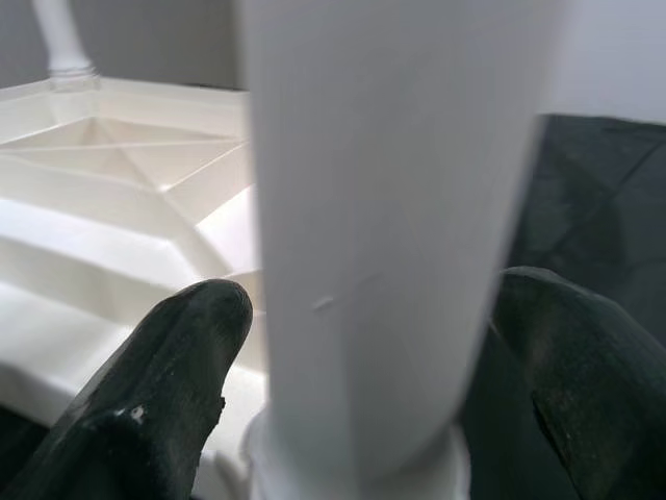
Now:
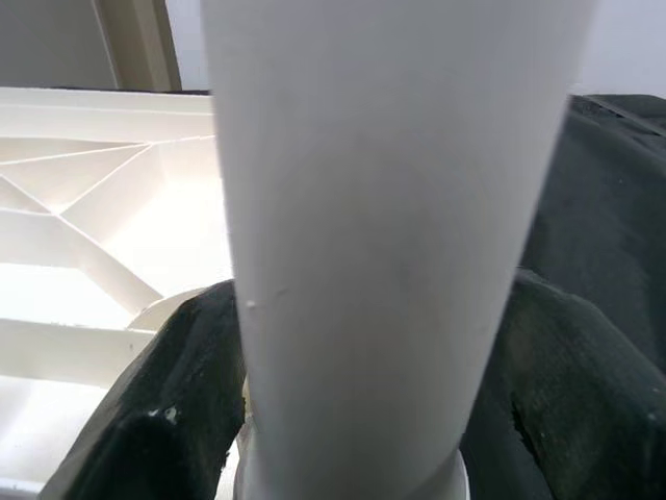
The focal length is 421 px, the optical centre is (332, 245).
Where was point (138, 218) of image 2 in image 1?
[226, 204]
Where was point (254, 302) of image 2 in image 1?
moved
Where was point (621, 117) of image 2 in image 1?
out of view
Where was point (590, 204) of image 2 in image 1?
out of view
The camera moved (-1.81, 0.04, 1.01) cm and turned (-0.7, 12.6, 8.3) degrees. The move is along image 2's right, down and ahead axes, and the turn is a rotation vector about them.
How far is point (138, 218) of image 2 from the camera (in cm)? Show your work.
In image 1: (226, 204)
Lens distortion: small
With the camera's turn undone = (226, 204) rotated by (0.7, -12.6, -8.3) degrees = (114, 219)
Shift in x = 114 - 138 = -24 px
Pixels from centre = 114 - 332 = -218 px
Depth = (focal length · move right - pixels from centre · move ahead) / shift = (421 · (-1.81) - (-218) · 1.01) / (-24) = (-762.01 - (-220.18)) / (-24) = -541.83 / (-24) = 22.6 cm
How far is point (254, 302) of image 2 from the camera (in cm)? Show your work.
In image 1: it moved, so can't triangulate
Estimated depth ≈ 5.6 cm
